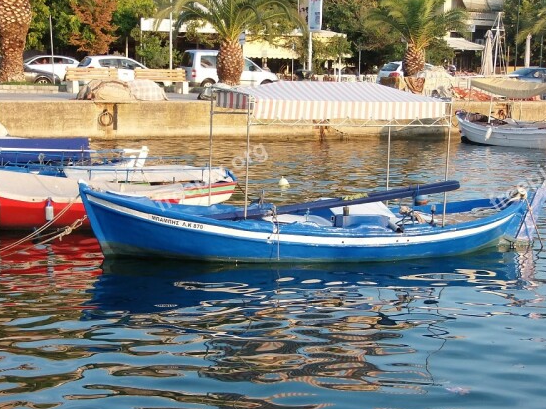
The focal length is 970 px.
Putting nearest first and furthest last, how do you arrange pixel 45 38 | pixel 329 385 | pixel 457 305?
pixel 329 385, pixel 457 305, pixel 45 38

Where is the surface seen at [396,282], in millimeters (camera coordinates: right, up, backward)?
(1820, -1147, -14362)

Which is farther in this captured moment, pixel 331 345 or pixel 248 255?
pixel 248 255

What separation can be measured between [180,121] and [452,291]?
21.4m

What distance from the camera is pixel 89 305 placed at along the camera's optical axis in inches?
496

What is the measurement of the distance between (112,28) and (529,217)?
40.0 meters

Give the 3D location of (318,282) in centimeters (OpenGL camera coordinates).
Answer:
(67, -114, -1418)

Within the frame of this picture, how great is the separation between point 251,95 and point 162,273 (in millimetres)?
3362

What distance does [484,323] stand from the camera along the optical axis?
476 inches

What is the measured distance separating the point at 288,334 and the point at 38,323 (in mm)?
3023

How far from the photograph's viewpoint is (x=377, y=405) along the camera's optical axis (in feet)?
29.3

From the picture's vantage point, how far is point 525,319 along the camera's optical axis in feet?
40.4

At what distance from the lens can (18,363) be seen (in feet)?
32.5

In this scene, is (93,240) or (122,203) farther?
(93,240)

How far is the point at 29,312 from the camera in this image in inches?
475

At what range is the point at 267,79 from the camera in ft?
136

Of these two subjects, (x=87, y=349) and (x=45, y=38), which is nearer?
(x=87, y=349)

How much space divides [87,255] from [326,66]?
39.4 metres

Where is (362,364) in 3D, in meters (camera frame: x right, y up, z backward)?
(0.94, -1.68, -10.20)

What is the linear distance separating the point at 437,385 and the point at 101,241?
271 inches

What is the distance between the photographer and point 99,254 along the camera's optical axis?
52.6 feet

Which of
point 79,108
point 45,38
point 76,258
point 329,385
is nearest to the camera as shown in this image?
point 329,385

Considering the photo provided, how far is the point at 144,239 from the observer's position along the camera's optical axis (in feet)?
48.1
